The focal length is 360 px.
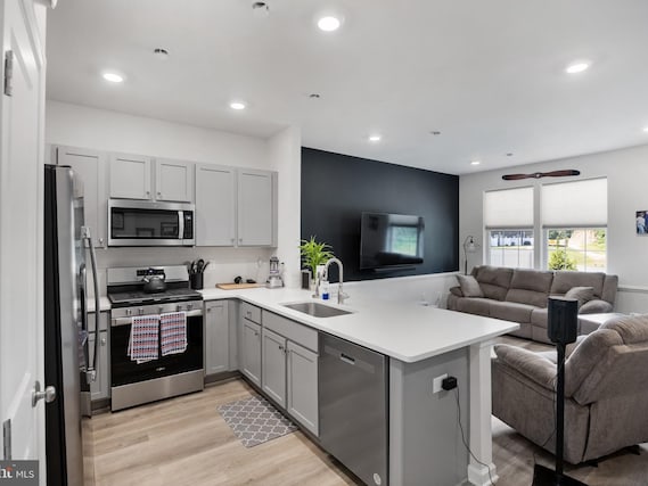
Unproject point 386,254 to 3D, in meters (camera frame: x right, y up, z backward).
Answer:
(1.01, -0.18, -5.78)

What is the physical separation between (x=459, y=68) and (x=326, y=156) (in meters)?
2.74

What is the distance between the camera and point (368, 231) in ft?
18.2

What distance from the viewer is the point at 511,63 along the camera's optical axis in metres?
2.66

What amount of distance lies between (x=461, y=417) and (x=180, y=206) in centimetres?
306

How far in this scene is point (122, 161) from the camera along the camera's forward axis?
342 centimetres

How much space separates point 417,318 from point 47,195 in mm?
2201

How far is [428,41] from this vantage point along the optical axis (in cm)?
238

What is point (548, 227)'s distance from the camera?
6005 millimetres

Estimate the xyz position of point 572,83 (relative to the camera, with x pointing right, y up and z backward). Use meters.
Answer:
(2.08, 1.33, -3.00)

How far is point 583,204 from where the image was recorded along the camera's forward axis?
5.59 metres

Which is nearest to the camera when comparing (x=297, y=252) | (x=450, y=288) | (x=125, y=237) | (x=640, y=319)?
(x=640, y=319)

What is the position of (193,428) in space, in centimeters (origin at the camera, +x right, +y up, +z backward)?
(-102, -144, -279)

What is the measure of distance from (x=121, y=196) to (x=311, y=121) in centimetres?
207

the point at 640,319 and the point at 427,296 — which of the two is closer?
the point at 640,319

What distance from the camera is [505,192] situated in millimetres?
6580

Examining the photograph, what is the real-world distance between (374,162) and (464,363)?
432cm

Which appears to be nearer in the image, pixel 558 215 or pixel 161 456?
pixel 161 456

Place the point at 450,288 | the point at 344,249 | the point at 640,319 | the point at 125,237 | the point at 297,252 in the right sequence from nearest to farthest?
the point at 640,319, the point at 125,237, the point at 297,252, the point at 344,249, the point at 450,288

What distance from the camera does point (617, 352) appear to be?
1947mm

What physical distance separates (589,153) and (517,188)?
1.19 meters

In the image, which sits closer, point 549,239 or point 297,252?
point 297,252

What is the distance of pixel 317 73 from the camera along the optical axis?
282 cm
